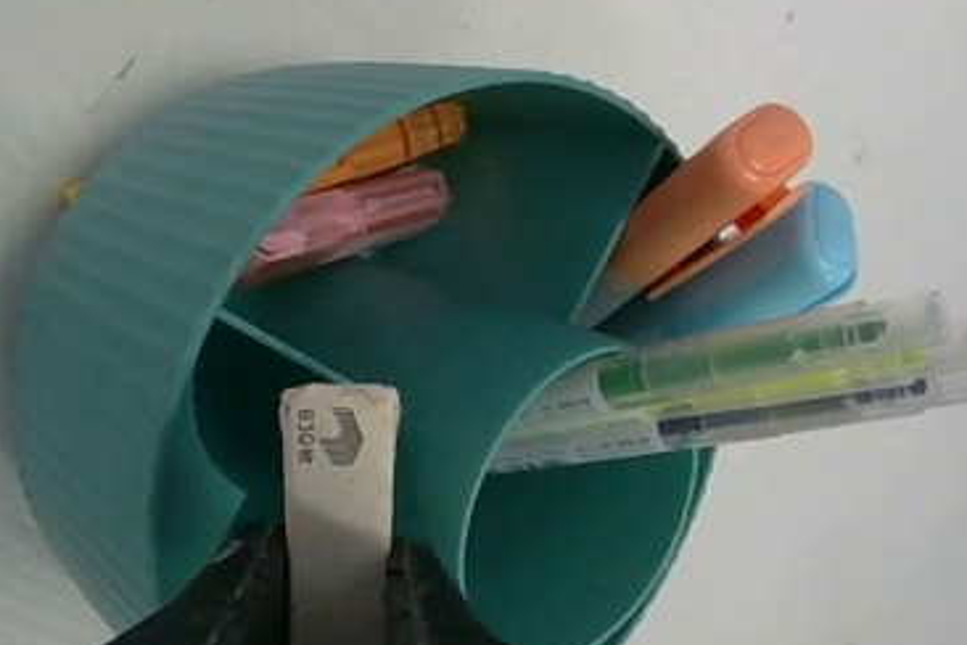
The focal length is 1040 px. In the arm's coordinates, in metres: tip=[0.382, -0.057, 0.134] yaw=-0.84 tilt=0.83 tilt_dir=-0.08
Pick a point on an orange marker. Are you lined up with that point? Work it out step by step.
Orange marker: at (730, 191)
Going straight down, the gripper lands at: (333, 556)
Offset right in the image ~ 0.085 m
Offset up in the image ~ 0.046 m
Image right, in the arm's axes = (cos(yaw), sin(yaw)) = (cos(-0.84), sin(-0.84)) = (0.667, -0.745)
Image up, in the arm's axes = (-sin(yaw), cos(yaw)) = (0.745, 0.667)
Move = offset right * image right + offset up * image up = 0.085 * (0.667, -0.745) + 0.046 * (0.745, 0.667) = (0.091, -0.033) m
Target = tip + move = (0.382, -0.057) + (0.091, -0.033) = (0.473, -0.090) m
Distance to move = sqrt(0.091**2 + (-0.033)**2) = 0.097 m
Lined up (within 0.02 m)? 0.097 >= 0.02, so no
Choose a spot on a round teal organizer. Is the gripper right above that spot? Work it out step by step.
Round teal organizer: at (154, 366)
Going straight down, the gripper lands at: (333, 556)
Offset right in the image ~ -0.010 m
Offset up in the image ~ 0.022 m
Image right, in the arm's axes = (cos(yaw), sin(yaw)) = (cos(-0.84), sin(-0.84)) = (0.667, -0.745)
Image up, in the arm's axes = (-sin(yaw), cos(yaw)) = (0.745, 0.667)
Move = offset right * image right + offset up * image up = -0.010 * (0.667, -0.745) + 0.022 * (0.745, 0.667) = (0.010, 0.022) m
Target = tip + move = (0.382, -0.057) + (0.010, 0.022) = (0.392, -0.035) m
Distance to move = sqrt(0.010**2 + 0.022**2) = 0.024 m
Lined up (within 0.02 m)? 0.024 >= 0.02, so no
